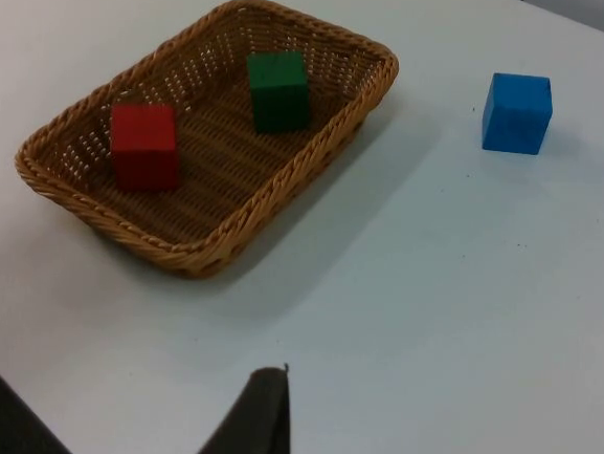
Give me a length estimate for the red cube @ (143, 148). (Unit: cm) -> 6.8
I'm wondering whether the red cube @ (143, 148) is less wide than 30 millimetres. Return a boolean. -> False
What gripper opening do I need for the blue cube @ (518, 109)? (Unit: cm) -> 5.5
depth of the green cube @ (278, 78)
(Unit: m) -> 0.548
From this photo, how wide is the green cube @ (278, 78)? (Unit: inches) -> 1.9
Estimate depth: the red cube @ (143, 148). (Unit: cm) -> 49.2
